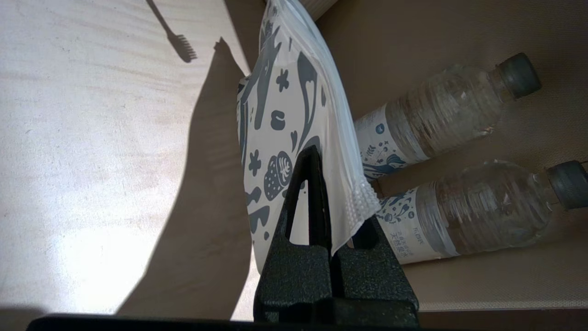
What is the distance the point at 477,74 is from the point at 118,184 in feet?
0.94

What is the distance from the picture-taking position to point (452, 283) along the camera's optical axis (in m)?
0.22

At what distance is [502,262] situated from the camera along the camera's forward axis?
0.22 meters

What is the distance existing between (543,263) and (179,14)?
0.36 metres

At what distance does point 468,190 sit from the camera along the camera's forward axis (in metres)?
0.24

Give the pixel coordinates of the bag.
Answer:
[363,202]

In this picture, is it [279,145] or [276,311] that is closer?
[276,311]

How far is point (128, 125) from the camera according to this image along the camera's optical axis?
20.3cm

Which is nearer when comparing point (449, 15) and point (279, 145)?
point (279, 145)

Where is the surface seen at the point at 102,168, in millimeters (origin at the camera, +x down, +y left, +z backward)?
(2, 121, -184)

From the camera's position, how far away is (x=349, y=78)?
0.40m

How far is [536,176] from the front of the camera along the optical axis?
0.23m

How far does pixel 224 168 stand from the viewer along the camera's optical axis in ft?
0.80

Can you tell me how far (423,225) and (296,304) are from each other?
21.8 cm

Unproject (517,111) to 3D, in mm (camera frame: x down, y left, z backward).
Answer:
(-52, -212, -284)

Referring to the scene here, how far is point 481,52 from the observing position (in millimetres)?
296

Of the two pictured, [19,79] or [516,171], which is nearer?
[19,79]

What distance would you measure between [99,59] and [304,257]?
0.706 feet
